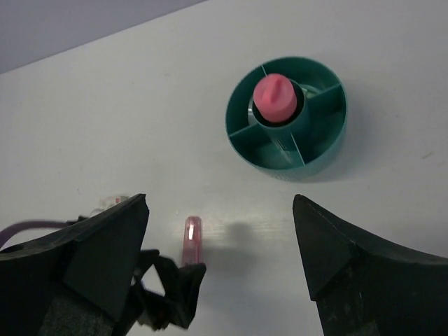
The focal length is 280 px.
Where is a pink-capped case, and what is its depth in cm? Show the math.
Pixel: (278, 98)
Endpoints: (264, 76), (287, 121)
Size in pixels = √((287 − 264)² + (121 − 76)²) = 51 px
Physical size ≈ 5.4 cm
Distance from the camera = focal length × physical size / size in pixels = 280 × 5.4 / 51 = 29.6 cm
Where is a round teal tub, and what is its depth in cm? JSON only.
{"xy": [329, 133], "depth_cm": 37.6}
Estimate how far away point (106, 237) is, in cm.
10.0
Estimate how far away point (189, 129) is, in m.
0.49
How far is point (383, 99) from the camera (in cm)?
38.2
